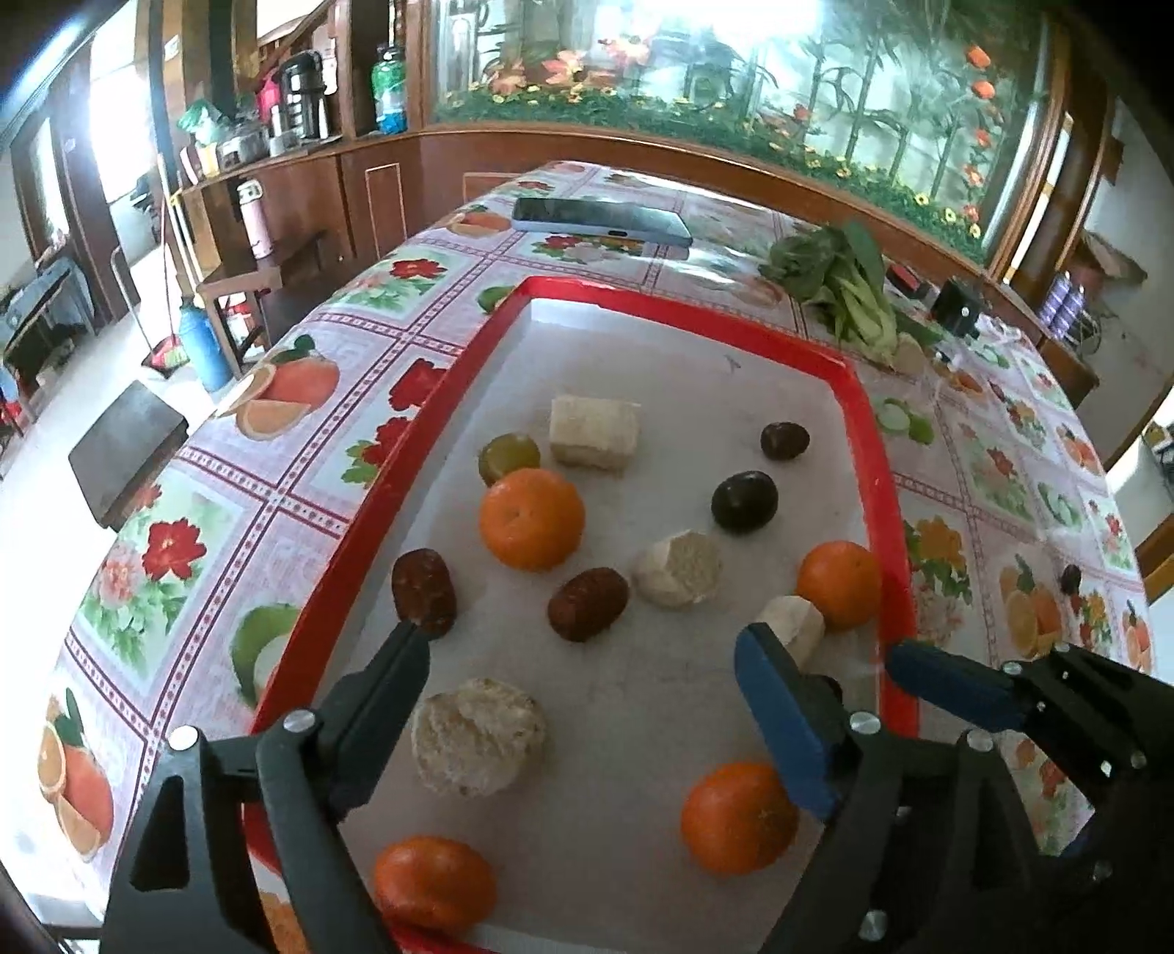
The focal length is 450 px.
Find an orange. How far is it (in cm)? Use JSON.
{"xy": [532, 517], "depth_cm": 14.5}
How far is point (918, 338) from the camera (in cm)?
31.6
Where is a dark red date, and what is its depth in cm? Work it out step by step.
Position in the image: (587, 603)
Opposite edges: (551, 628), (626, 580)
Span in the image = sqrt((626 - 551)**2 + (628 - 580)**2) = 89 px
Physical span ~ 3.0 cm
Depth = focal length * physical span / span in the image = 450 * 3.0 / 89 = 15.2 cm
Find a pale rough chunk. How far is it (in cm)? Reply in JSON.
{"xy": [477, 745], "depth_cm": 10.3}
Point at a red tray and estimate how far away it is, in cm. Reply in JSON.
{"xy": [411, 470], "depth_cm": 16.8}
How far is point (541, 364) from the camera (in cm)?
23.0
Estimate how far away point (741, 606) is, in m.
0.163
